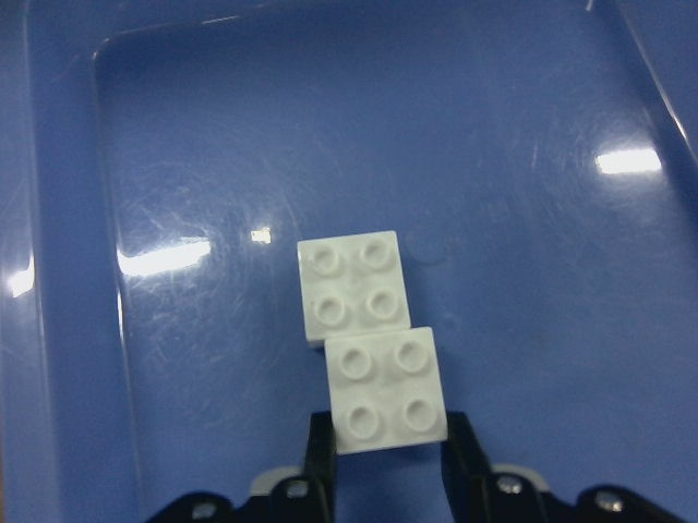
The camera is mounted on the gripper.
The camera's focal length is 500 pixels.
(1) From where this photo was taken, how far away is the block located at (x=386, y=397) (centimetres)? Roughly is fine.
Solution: ~14 centimetres.
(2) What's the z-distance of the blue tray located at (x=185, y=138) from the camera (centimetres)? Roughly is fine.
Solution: ~19 centimetres.
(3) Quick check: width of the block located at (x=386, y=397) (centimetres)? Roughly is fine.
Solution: ~3 centimetres.
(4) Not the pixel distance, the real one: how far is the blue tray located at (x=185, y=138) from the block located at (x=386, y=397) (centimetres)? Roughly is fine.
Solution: ~12 centimetres.
